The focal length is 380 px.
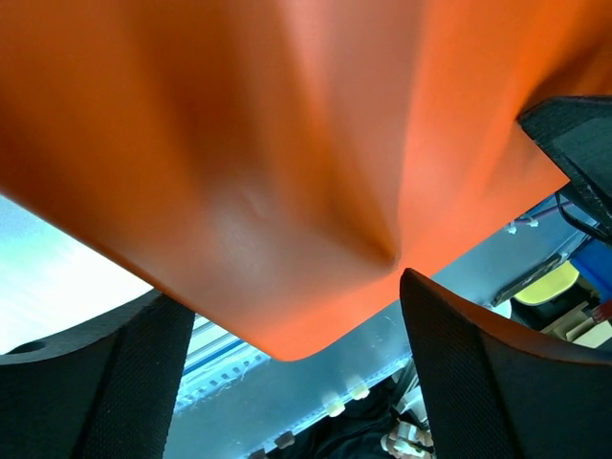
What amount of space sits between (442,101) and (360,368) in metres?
0.55

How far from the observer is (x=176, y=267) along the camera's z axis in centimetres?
9.2

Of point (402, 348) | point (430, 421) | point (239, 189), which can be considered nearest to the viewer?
point (239, 189)

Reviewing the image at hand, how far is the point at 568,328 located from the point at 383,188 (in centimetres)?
306.1

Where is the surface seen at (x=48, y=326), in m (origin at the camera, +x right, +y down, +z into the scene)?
(-0.125, 0.046, 0.180)

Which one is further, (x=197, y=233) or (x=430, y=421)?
(x=430, y=421)

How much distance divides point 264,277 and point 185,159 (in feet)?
0.17

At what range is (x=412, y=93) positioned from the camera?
0.09 metres

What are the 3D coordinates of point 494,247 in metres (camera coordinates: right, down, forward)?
(0.239, 0.020, 0.474)

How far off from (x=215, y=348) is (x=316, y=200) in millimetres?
223

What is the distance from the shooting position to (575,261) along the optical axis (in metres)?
0.84

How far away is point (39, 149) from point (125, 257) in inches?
1.18

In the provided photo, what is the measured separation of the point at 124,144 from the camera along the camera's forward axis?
65 mm

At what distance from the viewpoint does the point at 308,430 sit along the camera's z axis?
994 millimetres

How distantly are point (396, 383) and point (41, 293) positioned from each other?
88.1cm

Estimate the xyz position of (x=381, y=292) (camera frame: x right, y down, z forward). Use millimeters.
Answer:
(32, 26, 163)

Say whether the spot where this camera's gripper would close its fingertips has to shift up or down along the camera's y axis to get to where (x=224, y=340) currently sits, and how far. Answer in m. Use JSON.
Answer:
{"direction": "down", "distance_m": 0.064}

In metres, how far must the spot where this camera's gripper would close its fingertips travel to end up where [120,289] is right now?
0.10

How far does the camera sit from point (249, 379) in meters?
0.37

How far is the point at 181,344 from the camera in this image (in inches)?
4.96

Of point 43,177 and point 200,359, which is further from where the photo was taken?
point 200,359

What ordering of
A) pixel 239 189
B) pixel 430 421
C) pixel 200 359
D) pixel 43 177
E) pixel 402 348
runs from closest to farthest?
pixel 43 177 < pixel 239 189 < pixel 430 421 < pixel 200 359 < pixel 402 348

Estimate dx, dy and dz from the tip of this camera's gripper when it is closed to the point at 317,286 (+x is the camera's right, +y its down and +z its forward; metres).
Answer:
(0.007, 0.001, -0.017)

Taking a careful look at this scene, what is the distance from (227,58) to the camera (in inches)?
2.48

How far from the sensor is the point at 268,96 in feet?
0.23

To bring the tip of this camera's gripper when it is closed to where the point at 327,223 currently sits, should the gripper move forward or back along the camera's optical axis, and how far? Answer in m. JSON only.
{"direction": "back", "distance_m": 0.042}

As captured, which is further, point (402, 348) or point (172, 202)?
point (402, 348)
